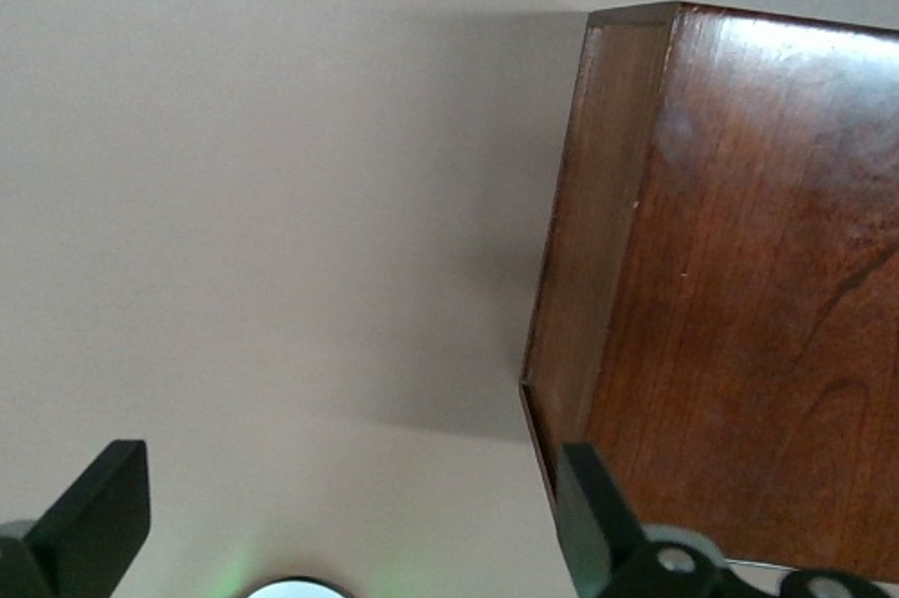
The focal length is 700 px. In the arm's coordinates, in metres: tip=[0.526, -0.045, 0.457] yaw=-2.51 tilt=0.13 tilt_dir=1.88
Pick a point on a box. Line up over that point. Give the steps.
Box: at (770, 299)
Where the gripper would land: (406, 175)
Error right in the image: about 0.220 m
Error up in the image: about -0.046 m
Image right, in the arm's axes = (cos(yaw), sin(yaw)) = (cos(-2.51), sin(-2.51)) = (-0.807, -0.590)
Image up, in the arm's axes = (-sin(yaw), cos(yaw)) = (0.590, -0.807)
Move = error right * image right + error up * image up = 0.220 * (-0.807, -0.590) + (-0.046) * (0.590, -0.807) = (-0.205, -0.093) m
New position = tip + move = (0.526, -0.045) + (-0.205, -0.093) = (0.321, -0.138) m
Length of the move = sqrt((-0.205)^2 + (-0.093)^2) = 0.225 m
Already lined up (within 0.02 m)? 0.225 >= 0.02, so no
